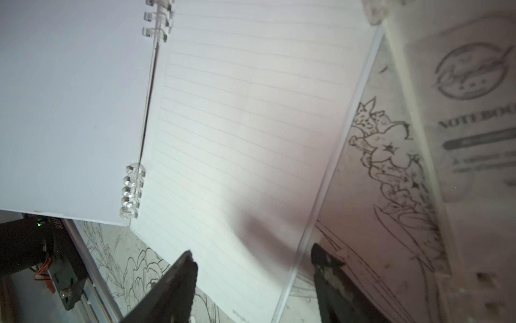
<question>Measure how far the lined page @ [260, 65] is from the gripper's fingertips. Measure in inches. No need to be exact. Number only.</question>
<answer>4</answer>
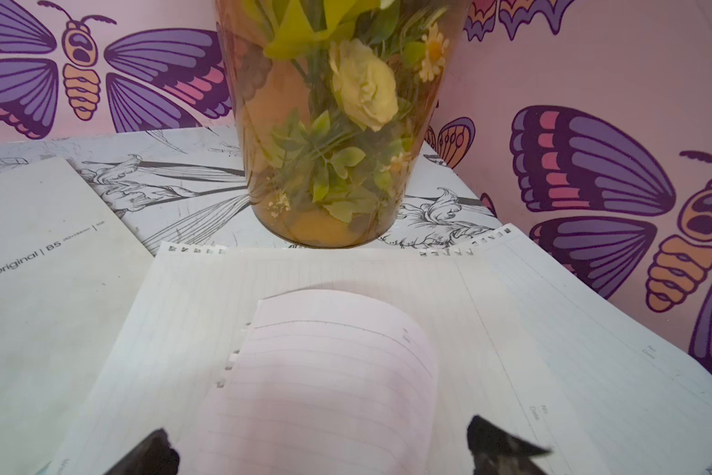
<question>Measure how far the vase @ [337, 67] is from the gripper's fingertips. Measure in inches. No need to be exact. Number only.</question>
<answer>7</answer>
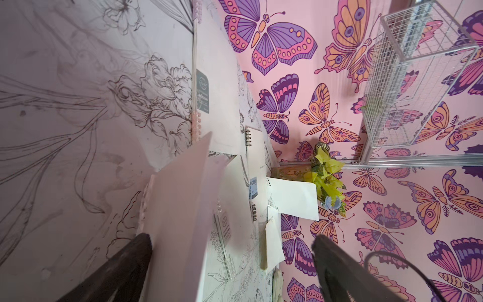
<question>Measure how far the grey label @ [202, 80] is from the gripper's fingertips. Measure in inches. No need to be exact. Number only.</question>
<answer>10</answer>
